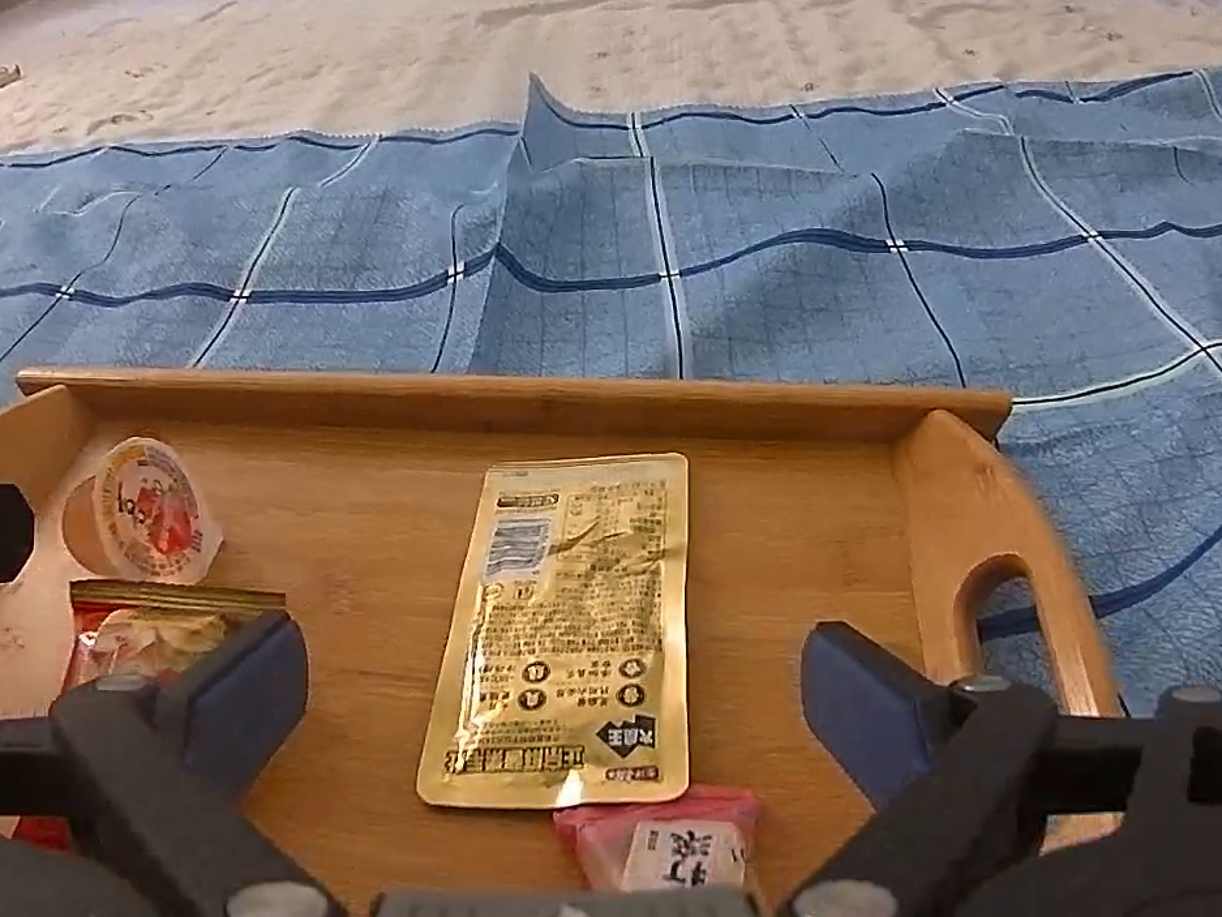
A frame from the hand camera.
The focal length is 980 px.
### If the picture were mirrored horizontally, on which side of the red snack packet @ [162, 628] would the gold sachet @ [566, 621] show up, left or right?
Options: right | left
left

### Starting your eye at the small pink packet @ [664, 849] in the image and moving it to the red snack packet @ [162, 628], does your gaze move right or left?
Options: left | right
left

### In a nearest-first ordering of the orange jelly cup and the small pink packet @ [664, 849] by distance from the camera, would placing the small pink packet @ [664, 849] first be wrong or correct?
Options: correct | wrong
correct

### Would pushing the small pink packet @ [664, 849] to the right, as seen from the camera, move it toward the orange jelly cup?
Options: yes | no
no

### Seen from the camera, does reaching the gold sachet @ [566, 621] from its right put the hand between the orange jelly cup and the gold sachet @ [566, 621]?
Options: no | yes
no

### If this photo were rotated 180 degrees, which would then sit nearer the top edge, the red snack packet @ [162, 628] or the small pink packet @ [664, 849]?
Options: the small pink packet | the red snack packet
the small pink packet

